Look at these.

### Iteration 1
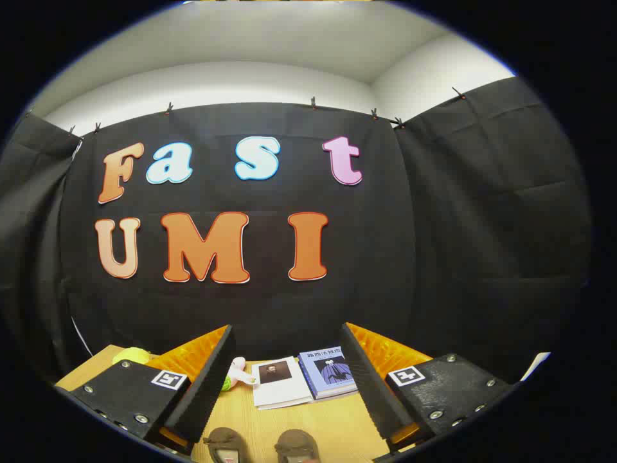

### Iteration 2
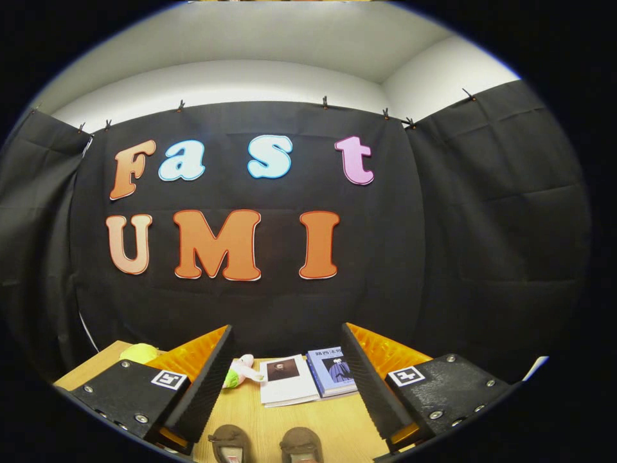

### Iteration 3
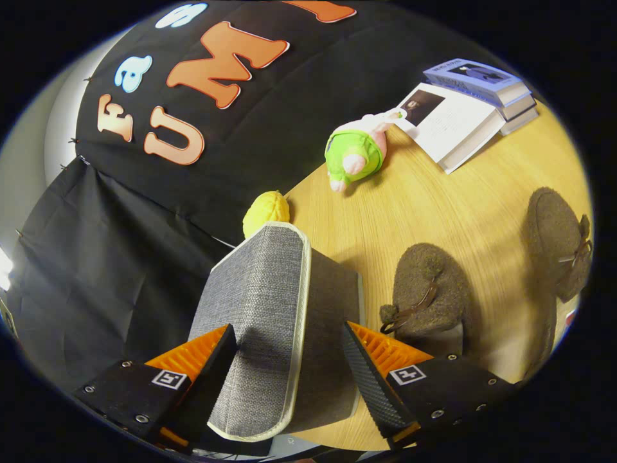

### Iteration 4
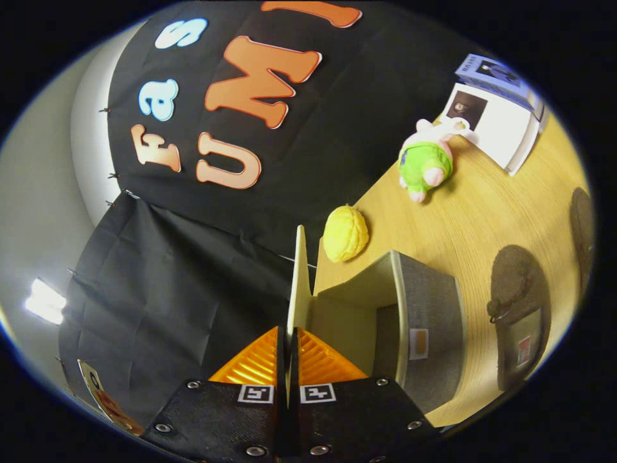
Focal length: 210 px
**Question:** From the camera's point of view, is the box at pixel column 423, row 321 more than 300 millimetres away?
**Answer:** Nope.

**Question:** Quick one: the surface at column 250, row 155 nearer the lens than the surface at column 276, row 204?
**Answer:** Yep.

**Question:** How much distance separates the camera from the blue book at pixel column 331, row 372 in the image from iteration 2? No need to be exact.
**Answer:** The blue book at pixel column 331, row 372 in the image from iteration 2 sits about 473 millimetres away.

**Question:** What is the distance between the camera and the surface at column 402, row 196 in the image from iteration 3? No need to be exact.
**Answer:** Looks like 330 millimetres.

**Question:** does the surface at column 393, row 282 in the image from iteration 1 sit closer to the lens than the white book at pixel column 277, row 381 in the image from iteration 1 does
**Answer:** Nope.

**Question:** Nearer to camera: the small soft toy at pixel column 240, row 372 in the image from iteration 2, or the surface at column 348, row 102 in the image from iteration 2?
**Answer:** The small soft toy at pixel column 240, row 372 in the image from iteration 2 is nearer the lens.

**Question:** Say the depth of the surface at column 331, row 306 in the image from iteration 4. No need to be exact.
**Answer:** I'd estimate 354 millimetres.

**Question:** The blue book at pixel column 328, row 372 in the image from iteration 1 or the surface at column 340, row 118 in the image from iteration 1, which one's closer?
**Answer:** It looks like the blue book at pixel column 328, row 372 in the image from iteration 1 is nearer.

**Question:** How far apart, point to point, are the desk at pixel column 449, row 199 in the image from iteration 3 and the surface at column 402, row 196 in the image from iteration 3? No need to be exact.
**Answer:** Roughly 91 millimetres in a straight line.

